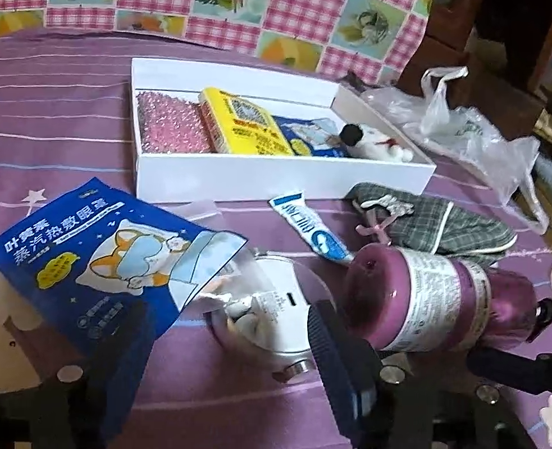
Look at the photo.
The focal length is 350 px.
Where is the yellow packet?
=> In the white box
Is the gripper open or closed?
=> The gripper is open.
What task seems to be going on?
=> The gripper seems to be picking up items from the table, perhaps to put them in the white box.
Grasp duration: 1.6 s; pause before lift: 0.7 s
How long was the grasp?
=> The grasp lasted 1.6 s.
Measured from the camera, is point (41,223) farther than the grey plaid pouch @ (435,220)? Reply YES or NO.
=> NO
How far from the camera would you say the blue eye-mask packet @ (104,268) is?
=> 15.1 cm
